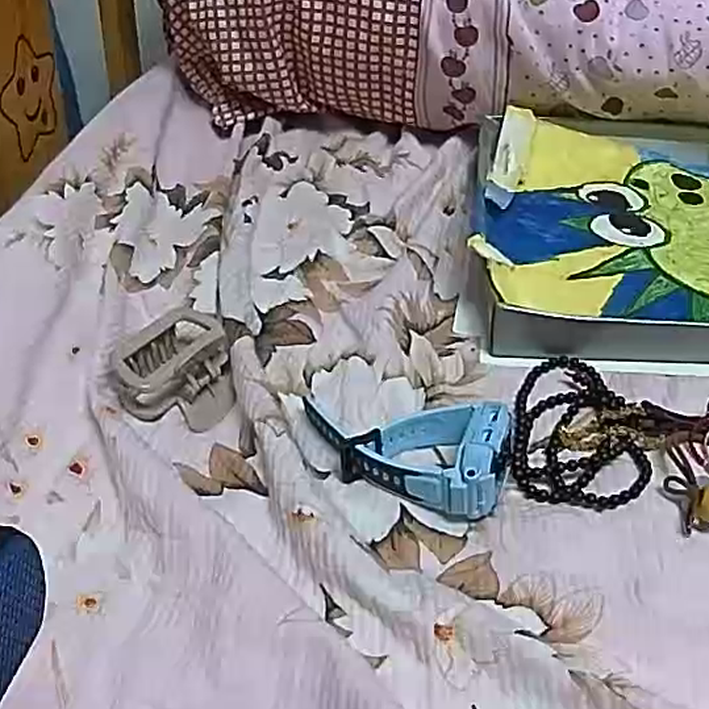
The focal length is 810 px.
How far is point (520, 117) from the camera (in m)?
0.605
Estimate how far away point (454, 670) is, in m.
0.286
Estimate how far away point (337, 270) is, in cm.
51.4
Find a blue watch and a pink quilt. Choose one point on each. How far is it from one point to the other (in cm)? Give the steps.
Blue watch: pixel (476, 428), depth ≈ 35.9 cm
Pink quilt: pixel (308, 695), depth ≈ 27.1 cm
Gap across the image ≈ 11.2 cm
Depth gap = 35.9 - 27.1 = 8.8 cm
Straight-line distance = √(gap across the image² + depth gap²) = √(11.2² + 8.8²) = 14.2 cm
